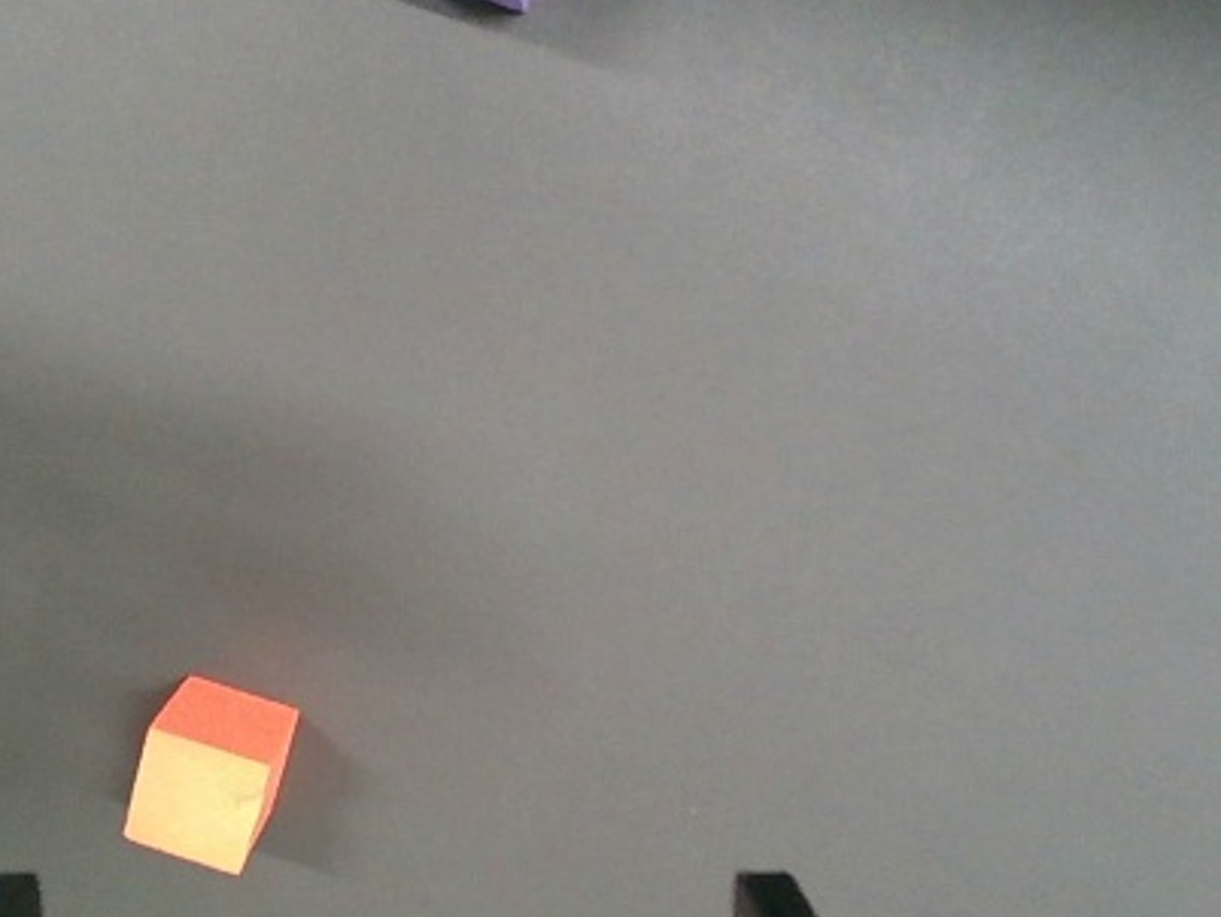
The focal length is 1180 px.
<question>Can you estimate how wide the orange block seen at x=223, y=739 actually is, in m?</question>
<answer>0.064 m</answer>
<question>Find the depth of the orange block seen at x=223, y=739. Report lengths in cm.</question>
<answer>55.9 cm</answer>
